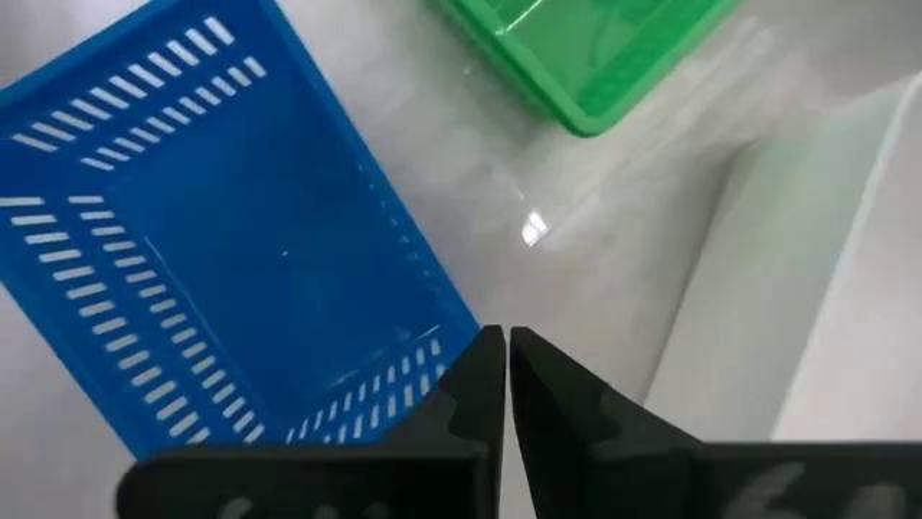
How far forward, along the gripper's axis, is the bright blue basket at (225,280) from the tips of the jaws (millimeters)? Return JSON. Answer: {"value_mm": 101}
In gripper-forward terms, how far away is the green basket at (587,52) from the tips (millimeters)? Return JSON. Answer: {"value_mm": 134}
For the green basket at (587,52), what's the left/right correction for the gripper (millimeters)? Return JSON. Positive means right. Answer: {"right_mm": 44}
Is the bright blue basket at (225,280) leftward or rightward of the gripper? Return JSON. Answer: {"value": "left"}
